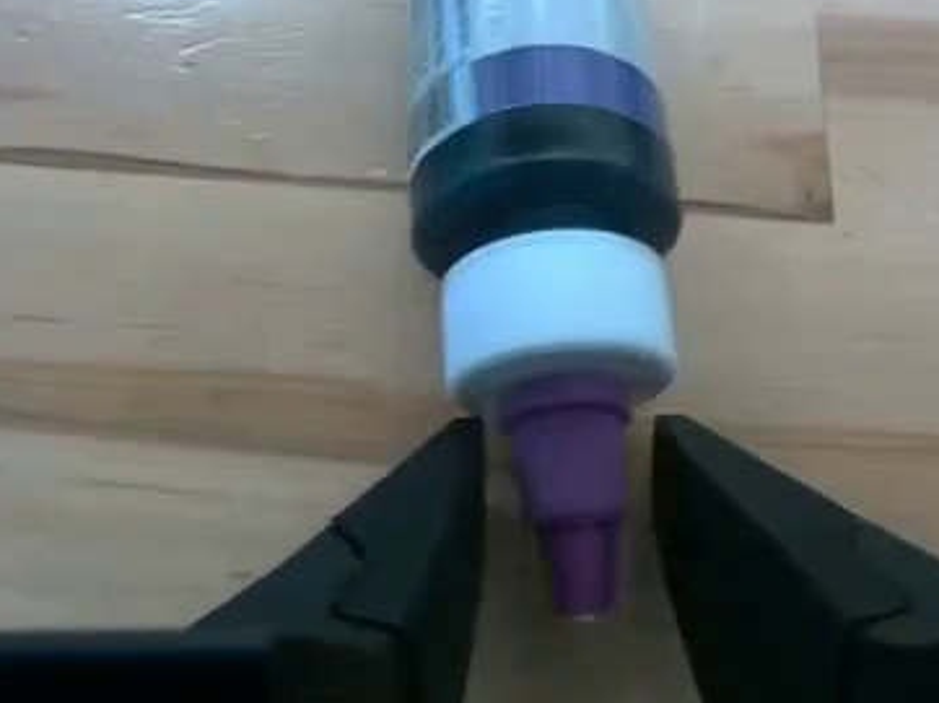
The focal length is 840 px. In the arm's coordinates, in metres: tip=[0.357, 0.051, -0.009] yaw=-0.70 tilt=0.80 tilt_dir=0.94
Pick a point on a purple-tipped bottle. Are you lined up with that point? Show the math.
Purple-tipped bottle: at (533, 141)
Going straight down, the gripper lands at: (593, 465)
Gap right in the image ~ -0.007 m
Gap up in the image ~ 0.030 m
Image right, in the arm's axes = (cos(yaw), sin(yaw)) = (cos(-0.70), sin(-0.70)) = (0.765, -0.644)
Image up, in the arm's axes = (-sin(yaw), cos(yaw)) = (0.644, 0.765)
Move = gap right * image right + gap up * image up = -0.007 * (0.765, -0.644) + 0.030 * (0.644, 0.765) = (0.014, 0.027) m
Target = tip + move = (0.357, 0.051) + (0.014, 0.027) = (0.371, 0.078) m
Distance to move = sqrt(0.014**2 + 0.027**2) = 0.030 m
Lined up (within 0.02 m)? 0.030 >= 0.02, so no
